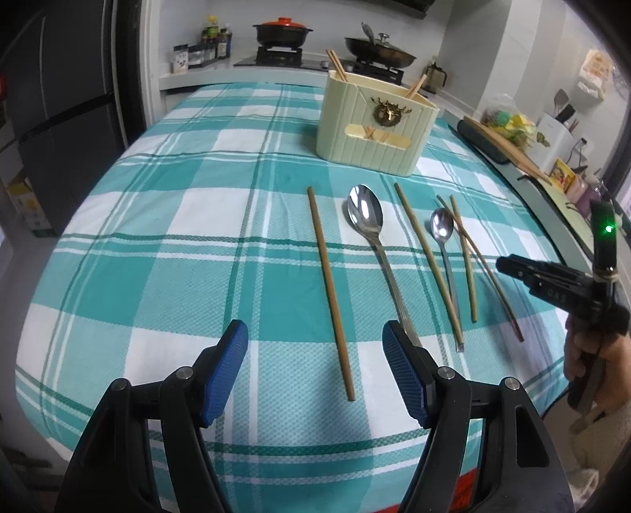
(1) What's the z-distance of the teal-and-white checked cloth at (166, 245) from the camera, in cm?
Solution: 19.8
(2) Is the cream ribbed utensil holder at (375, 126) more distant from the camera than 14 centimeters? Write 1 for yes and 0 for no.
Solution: 1
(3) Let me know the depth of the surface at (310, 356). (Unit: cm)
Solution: 16.1
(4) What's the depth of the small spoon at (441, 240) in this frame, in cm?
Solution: 26.0
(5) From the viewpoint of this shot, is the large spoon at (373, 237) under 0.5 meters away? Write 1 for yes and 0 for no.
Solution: 1
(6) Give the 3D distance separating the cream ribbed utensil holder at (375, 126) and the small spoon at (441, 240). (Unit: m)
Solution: 0.169
